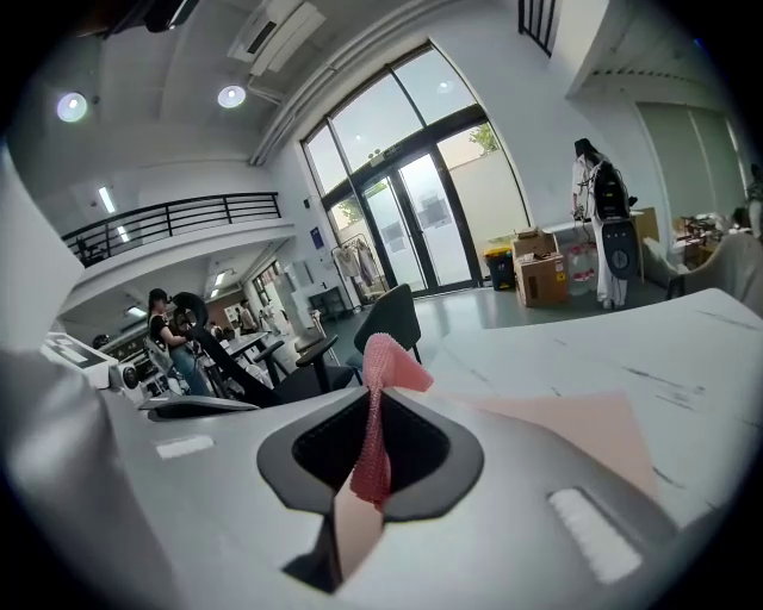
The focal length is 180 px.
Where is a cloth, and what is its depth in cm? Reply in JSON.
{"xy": [346, 259], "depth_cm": 342.7}
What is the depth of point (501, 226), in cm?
217.7
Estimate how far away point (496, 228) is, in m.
2.224
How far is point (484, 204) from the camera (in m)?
2.187
